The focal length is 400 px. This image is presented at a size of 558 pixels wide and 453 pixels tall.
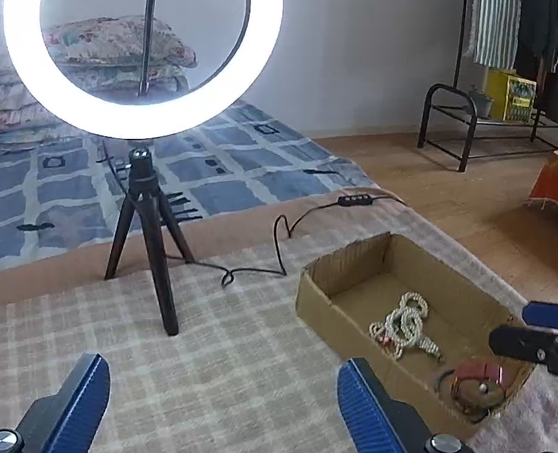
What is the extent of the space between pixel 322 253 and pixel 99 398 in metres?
0.495

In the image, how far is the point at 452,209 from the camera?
149.3 centimetres

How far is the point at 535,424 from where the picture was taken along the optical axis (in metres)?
0.339

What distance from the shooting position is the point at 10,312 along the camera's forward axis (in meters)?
0.410

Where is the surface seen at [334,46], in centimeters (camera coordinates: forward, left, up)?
(181.1, -29.3, 87.8)

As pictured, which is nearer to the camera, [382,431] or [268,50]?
[382,431]

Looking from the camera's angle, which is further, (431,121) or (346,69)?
(431,121)

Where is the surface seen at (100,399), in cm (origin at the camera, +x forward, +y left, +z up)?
(9.7, 5.0, -4.9)

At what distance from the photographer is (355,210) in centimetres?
70.0

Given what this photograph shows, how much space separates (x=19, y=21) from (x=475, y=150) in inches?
92.15

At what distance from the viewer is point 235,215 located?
652mm

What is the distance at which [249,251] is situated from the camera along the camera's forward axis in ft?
1.865

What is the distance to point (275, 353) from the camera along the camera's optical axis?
41.3 cm

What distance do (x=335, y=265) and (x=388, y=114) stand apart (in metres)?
1.914

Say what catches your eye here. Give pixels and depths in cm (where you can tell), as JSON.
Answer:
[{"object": "open cardboard box", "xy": [354, 265], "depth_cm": 50.4}, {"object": "coiled pearl necklace", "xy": [404, 321]}, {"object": "dark ring", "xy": [451, 388]}, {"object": "red watch strap", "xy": [479, 372], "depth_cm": 33.0}]

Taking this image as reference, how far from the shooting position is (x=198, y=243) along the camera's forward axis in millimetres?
576

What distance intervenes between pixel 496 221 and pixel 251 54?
1415 mm

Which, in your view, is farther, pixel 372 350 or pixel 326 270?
pixel 326 270
